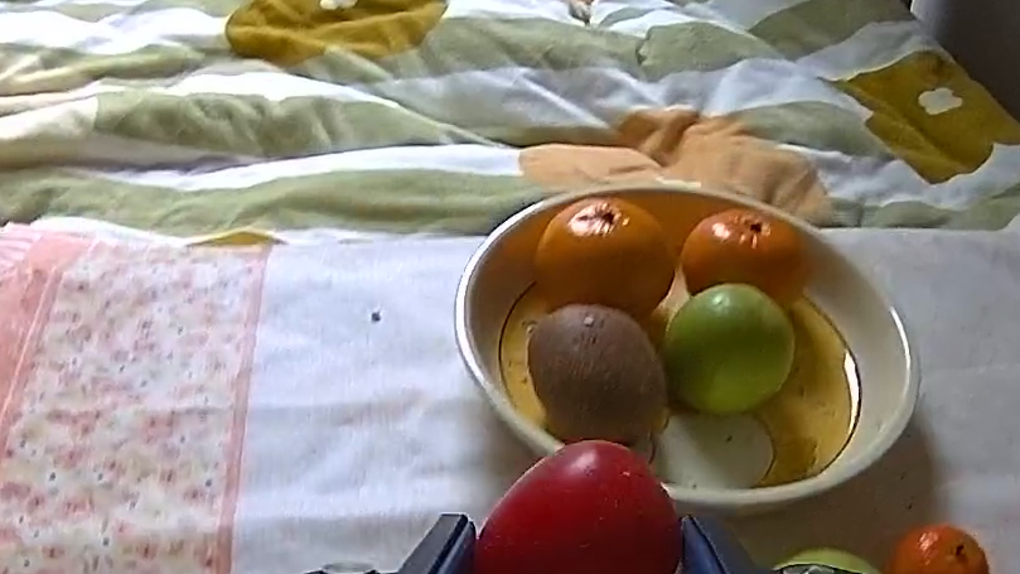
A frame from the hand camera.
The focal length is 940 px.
the green apple at (731, 343) span across (centimeters):
5
